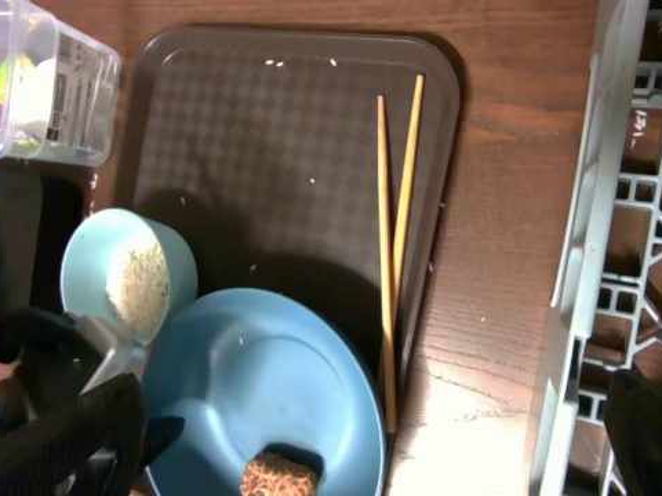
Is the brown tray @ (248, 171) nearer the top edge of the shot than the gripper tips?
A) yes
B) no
A
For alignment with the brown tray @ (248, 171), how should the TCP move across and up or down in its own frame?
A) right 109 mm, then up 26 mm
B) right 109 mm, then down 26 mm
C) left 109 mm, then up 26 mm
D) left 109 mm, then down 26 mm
D
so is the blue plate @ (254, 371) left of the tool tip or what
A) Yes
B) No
A
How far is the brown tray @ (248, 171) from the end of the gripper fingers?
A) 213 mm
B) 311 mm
B
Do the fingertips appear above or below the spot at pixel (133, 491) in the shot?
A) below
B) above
B
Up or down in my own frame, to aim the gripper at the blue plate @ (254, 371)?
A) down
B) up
A
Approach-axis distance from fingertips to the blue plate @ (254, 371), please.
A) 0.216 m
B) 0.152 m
A
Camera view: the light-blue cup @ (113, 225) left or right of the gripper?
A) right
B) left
B
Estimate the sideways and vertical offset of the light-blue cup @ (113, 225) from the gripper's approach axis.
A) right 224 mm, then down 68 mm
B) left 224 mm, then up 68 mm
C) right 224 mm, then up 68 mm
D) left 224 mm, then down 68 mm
D
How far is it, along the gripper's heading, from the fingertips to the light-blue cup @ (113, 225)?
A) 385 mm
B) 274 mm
B
